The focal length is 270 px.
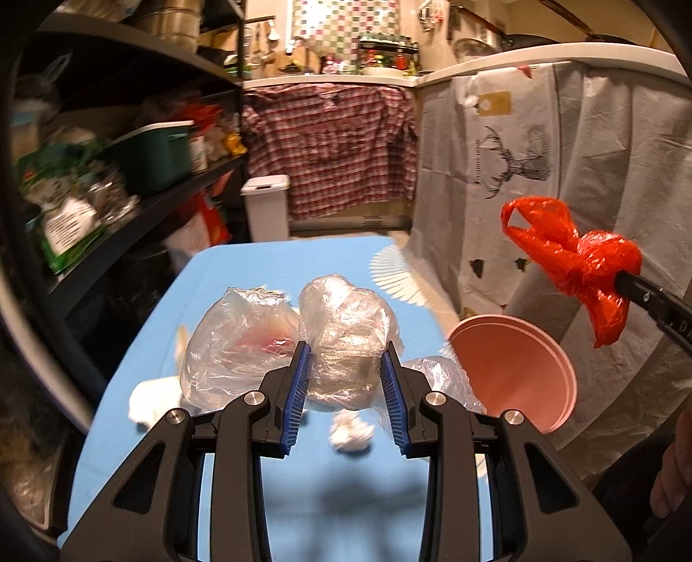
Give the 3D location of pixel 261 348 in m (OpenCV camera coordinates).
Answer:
(-0.040, 0.032, 0.119)

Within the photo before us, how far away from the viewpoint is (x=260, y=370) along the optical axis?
0.378 feet

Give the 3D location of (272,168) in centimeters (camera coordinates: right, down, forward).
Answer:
(-35.3, -53.4, 115.0)

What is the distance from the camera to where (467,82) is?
555 millimetres

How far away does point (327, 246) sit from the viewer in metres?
0.58

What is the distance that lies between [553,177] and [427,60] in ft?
4.57

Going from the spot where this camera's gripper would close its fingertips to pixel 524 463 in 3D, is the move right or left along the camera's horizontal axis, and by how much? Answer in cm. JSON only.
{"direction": "right", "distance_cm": 4.4}

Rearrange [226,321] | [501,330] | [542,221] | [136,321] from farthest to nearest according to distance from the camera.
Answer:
[136,321], [501,330], [542,221], [226,321]

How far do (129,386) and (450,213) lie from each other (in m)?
0.96

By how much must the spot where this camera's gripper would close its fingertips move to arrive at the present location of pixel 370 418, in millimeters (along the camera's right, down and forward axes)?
(25, 108, 119)

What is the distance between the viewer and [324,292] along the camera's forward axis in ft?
0.42

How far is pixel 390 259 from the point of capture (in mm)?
534

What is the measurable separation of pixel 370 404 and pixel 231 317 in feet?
0.26

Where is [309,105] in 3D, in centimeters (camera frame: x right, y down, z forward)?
(-17.1, -79.9, 101.0)

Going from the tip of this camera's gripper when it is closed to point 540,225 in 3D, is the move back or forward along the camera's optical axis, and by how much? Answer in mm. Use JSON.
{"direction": "forward", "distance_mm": 22}

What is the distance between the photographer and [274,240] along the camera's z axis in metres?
1.15

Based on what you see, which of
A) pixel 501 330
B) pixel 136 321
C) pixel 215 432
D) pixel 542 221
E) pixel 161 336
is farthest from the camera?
pixel 136 321

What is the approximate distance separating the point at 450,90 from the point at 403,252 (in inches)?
29.97

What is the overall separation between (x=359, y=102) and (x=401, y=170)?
1.323ft

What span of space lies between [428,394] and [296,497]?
0.20 metres

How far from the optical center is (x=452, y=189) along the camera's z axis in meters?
0.81

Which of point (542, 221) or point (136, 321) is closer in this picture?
point (542, 221)

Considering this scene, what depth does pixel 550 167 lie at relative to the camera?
1.264 feet

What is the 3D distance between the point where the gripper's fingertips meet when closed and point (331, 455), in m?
0.15

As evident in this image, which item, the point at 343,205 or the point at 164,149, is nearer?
the point at 164,149

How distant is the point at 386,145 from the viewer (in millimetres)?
1141

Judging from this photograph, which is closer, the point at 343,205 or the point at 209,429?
the point at 209,429
